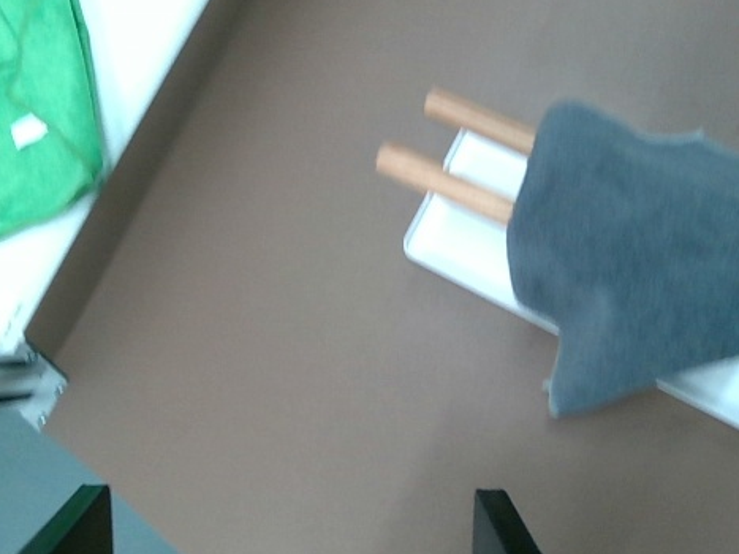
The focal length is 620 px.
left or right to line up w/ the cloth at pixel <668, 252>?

right

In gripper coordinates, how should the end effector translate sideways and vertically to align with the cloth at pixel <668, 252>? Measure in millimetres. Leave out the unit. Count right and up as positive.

150, 60

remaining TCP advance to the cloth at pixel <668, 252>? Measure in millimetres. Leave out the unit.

97

